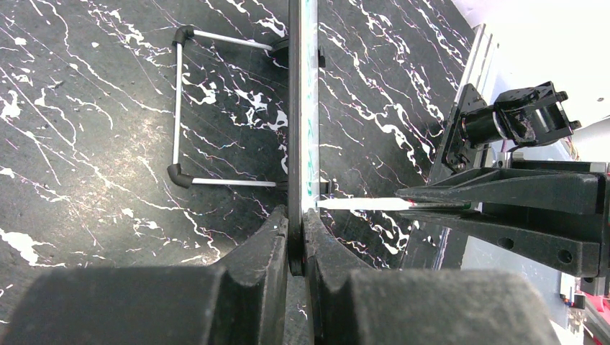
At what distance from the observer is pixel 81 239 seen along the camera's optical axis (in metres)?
0.234

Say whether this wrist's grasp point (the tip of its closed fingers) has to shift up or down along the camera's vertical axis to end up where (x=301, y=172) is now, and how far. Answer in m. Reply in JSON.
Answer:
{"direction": "up", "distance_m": 0.019}

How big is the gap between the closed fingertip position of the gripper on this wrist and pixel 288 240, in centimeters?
3.4

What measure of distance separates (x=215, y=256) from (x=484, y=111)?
0.478 m

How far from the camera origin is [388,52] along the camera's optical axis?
0.478 meters

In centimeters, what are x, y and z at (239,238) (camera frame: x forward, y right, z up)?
(30.1, -5.8, -6.1)

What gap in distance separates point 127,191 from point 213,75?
140 millimetres

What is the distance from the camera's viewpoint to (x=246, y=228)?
0.306 meters

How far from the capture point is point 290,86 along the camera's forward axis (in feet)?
0.448

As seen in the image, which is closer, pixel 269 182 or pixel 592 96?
pixel 269 182

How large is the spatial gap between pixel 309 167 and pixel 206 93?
0.677ft

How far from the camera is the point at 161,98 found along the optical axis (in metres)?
0.283

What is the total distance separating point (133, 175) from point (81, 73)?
0.304 ft

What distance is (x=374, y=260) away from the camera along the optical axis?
388 millimetres

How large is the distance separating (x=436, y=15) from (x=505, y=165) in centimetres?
45.6

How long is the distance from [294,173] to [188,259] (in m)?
0.187

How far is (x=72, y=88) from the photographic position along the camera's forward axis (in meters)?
0.247

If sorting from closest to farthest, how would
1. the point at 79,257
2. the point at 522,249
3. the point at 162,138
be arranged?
the point at 522,249 → the point at 79,257 → the point at 162,138

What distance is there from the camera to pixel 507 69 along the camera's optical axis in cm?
70.5

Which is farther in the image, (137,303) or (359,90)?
(359,90)

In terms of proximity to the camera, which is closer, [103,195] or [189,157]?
[103,195]

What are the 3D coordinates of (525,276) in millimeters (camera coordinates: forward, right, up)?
(590, 435, -194)

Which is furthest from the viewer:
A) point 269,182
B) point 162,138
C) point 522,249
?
point 269,182

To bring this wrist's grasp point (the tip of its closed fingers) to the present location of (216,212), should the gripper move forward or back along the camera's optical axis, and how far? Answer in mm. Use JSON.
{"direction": "forward", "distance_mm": 143}

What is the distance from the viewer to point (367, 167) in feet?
1.348

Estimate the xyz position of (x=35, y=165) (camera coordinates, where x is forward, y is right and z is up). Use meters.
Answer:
(0.227, -0.195, 0.007)

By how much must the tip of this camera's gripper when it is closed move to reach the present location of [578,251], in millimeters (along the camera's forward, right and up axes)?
(25, 162, -26)
